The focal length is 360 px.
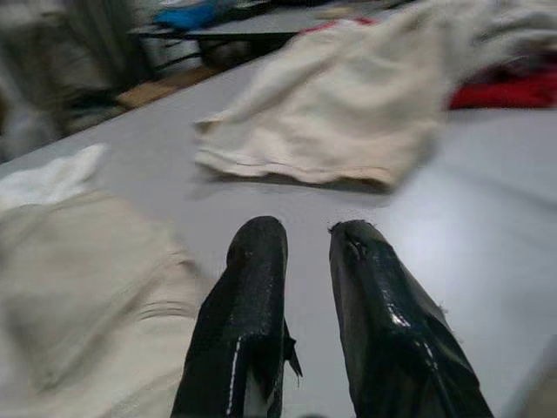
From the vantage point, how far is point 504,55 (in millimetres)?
368

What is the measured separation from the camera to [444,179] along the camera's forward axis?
0.913 feet

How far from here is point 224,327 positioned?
0.200 feet

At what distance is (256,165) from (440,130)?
0.184 meters

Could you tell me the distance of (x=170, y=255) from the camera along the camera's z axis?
21.8cm

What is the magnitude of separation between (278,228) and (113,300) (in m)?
0.141

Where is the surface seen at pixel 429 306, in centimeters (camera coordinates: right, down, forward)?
(2.6, 1.7, 6.3)

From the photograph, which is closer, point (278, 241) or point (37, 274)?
point (278, 241)

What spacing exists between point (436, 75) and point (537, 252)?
0.674ft

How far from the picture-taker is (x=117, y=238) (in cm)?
22.7

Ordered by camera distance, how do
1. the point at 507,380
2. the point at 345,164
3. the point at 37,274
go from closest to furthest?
the point at 507,380 < the point at 37,274 < the point at 345,164

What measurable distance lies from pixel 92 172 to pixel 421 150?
37.1 cm

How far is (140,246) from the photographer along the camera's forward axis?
8.70 inches

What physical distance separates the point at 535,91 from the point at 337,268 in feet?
1.268

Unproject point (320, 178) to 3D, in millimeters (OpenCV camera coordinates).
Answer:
(33, -27, 308)

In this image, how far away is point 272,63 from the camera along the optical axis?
0.408 metres

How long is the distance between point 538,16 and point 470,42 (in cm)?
6.7

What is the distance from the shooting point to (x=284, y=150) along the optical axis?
1.151ft

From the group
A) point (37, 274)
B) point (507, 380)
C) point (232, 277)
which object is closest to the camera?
point (232, 277)

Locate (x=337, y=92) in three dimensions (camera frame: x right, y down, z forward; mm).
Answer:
(58, -123, 369)

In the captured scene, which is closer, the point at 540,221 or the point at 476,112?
the point at 540,221

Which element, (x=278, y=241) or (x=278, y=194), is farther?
(x=278, y=194)

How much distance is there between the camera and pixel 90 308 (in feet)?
0.618
